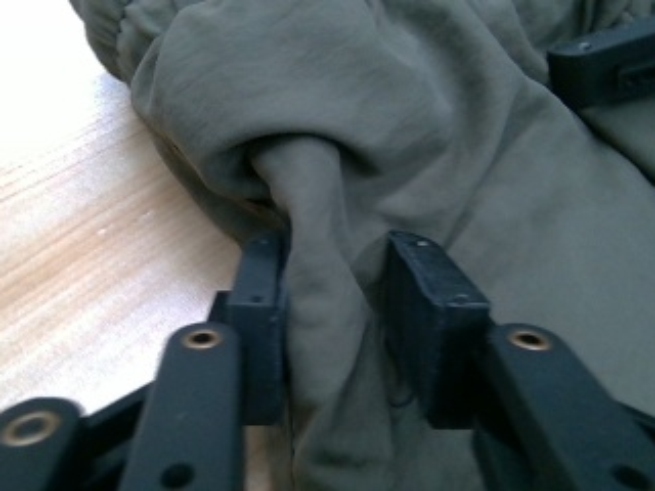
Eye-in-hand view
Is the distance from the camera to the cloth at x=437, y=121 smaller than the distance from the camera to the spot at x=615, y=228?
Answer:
Yep
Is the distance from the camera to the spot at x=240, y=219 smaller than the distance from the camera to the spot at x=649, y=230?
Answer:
Yep
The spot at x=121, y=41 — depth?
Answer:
9.7 centimeters
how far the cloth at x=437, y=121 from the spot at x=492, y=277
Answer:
3.9 centimeters
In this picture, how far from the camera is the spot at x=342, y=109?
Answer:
9.1 centimeters
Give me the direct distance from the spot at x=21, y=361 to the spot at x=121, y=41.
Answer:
7.6 centimeters
